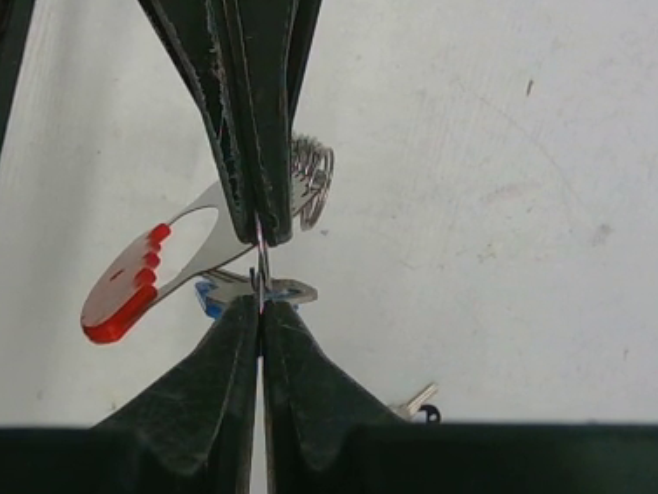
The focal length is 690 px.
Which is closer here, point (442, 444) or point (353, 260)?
point (442, 444)

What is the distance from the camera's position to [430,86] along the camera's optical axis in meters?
0.49

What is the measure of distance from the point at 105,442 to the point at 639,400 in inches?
24.40

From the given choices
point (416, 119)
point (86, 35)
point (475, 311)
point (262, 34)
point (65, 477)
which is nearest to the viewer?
point (65, 477)

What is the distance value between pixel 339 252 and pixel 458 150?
0.11m

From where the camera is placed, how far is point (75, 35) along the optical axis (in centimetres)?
42.5

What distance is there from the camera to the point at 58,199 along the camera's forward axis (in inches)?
17.25

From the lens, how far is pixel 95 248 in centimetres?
44.9

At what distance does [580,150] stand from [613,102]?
0.04 metres

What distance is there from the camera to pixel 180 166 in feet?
1.50

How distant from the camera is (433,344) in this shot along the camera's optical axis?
52.7 centimetres

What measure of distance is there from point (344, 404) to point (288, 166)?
0.07m

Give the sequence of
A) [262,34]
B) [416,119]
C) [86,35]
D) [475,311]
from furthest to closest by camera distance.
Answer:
[475,311]
[416,119]
[86,35]
[262,34]

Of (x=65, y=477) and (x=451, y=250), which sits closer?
(x=65, y=477)

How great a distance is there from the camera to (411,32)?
48.4 cm

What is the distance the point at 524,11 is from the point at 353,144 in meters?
0.16

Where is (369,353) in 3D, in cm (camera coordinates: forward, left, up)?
(51.4, -2.9, -7.8)

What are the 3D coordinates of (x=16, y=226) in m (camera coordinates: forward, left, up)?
(0.434, 0.204, 0.014)

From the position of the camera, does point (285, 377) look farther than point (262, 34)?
No

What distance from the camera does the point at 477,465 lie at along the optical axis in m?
0.03

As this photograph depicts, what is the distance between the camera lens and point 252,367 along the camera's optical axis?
114 mm

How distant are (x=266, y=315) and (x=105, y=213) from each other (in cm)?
34.5

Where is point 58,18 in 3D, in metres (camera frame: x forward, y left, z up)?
(0.420, 0.172, 0.146)
